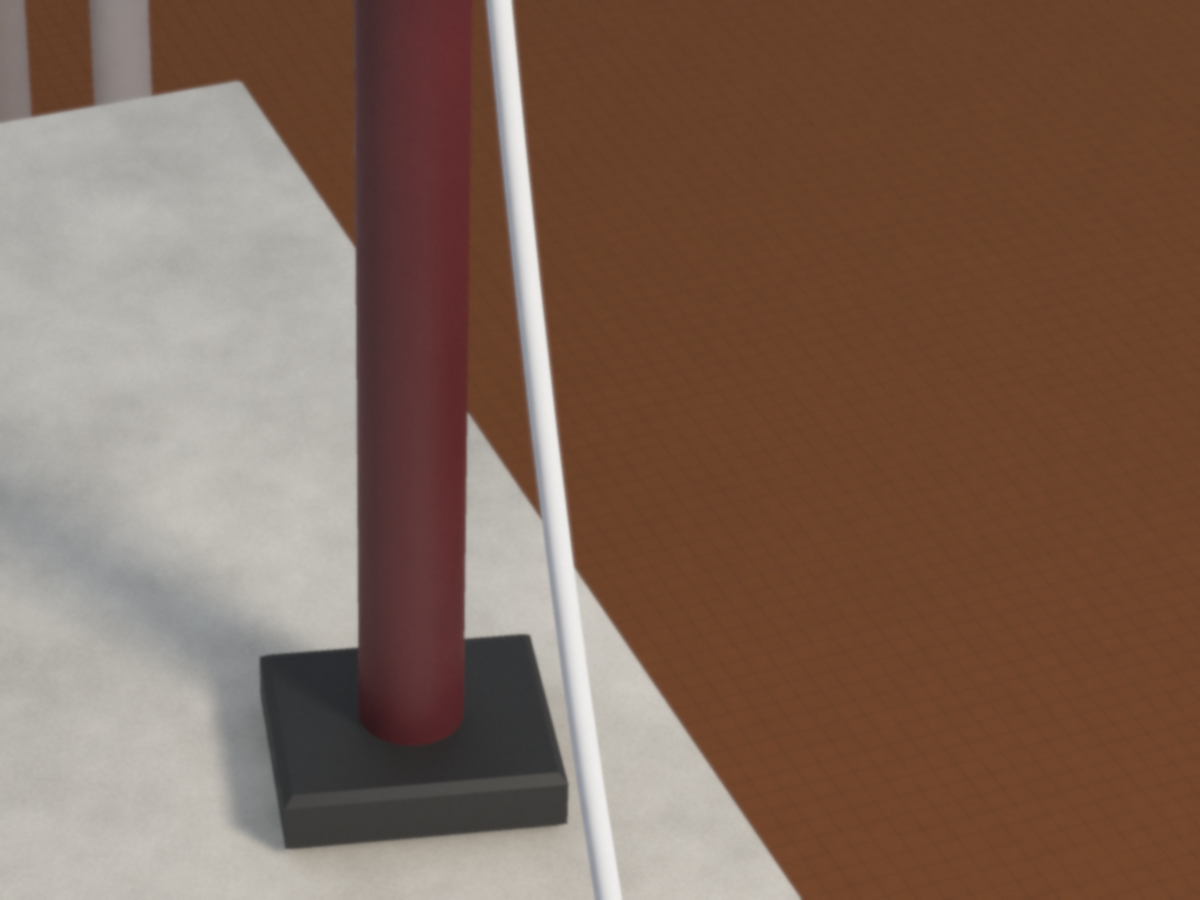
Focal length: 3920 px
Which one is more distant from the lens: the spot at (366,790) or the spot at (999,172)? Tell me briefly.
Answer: The spot at (999,172), I'd say.
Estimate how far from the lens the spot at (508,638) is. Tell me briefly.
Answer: 0.879 m from the camera.
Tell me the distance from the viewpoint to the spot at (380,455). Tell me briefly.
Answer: About 0.806 m.
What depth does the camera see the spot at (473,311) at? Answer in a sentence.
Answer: It's about 2.390 m away.
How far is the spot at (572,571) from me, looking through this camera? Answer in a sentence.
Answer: That's 0.617 m.
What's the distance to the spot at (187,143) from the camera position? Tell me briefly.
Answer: Roughly 1.083 m.
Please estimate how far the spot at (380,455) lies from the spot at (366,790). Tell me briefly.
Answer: Roughly 0.077 m.
